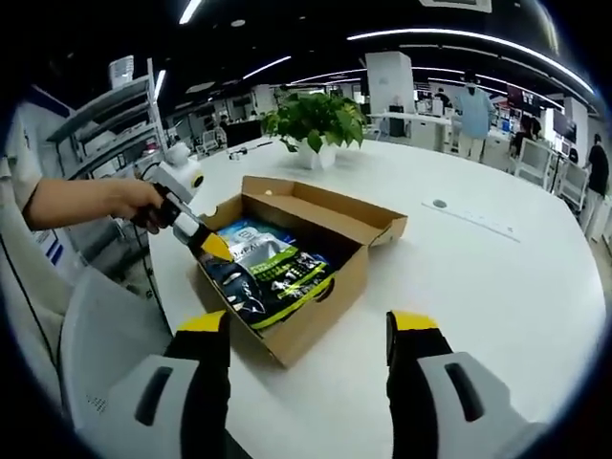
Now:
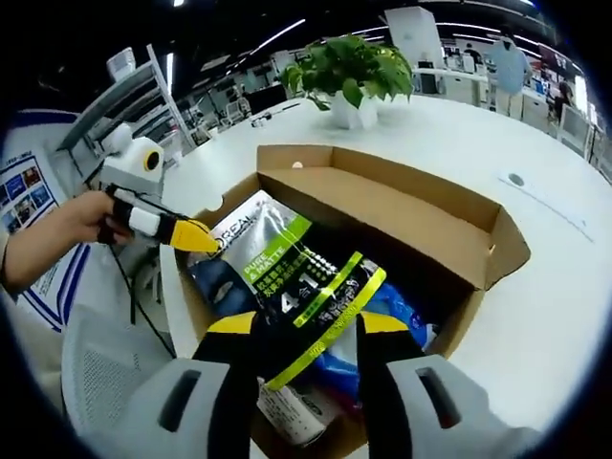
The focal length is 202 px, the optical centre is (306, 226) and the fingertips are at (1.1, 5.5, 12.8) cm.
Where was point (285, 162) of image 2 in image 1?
[261, 189]
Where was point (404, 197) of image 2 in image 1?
[339, 215]
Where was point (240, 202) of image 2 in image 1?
[230, 212]
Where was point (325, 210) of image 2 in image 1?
[286, 216]
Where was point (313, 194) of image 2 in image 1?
[280, 207]
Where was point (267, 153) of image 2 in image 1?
[249, 181]
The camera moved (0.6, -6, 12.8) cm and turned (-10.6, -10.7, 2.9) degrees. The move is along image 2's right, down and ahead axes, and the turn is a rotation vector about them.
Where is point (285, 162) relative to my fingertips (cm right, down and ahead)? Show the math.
In image 1: (261, 189)
Lens distortion: too large to triangulate
Depth by eye ≈ 30.5 cm
Right of the camera ≈ -3.4 cm
Down from the camera ≈ -10.1 cm
From the fingertips = (right, down, depth) − fingertips = (-3.4, -10.1, 30.5) − (1.1, 5.5, 12.8) = (-4.5, -15.6, 17.7) cm
Would closing now pinch that exact spot? no
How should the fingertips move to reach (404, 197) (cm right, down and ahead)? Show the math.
In image 1: (339, 215)
Lens distortion: too large to triangulate
Depth by eye ≈ 24.4 cm
Right of the camera ≈ 12.9 cm
Down from the camera ≈ -3.8 cm
From the fingertips = (right, down, depth) − fingertips = (12.9, -3.8, 24.4) − (1.1, 5.5, 12.8) = (11.8, -9.3, 11.6) cm
Would closing now pinch that exact spot? no
